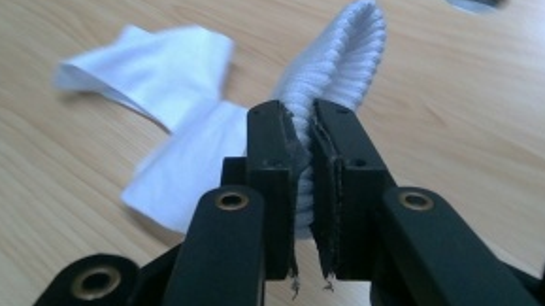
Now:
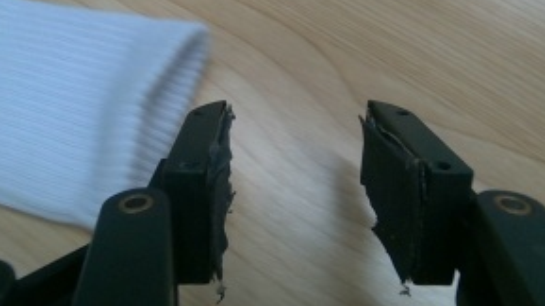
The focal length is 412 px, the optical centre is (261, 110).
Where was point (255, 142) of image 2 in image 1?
out of view
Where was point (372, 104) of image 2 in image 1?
on the gripper
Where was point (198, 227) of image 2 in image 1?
on the gripper
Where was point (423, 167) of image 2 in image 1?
on the gripper
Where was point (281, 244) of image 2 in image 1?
out of view
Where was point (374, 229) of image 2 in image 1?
on the gripper
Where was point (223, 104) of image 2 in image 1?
on the gripper
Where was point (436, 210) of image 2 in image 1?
on the gripper
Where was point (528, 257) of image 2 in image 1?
on the gripper
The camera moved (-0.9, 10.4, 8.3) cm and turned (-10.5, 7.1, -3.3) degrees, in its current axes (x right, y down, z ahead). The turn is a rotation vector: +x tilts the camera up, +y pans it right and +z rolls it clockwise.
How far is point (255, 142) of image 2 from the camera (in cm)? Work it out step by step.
In image 1: out of view, so can't triangulate
Estimated depth ≈ 13.0 cm
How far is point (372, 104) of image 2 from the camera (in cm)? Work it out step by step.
In image 1: it moves with the camera, so can't triangulate
Estimated depth ≈ 9.7 cm
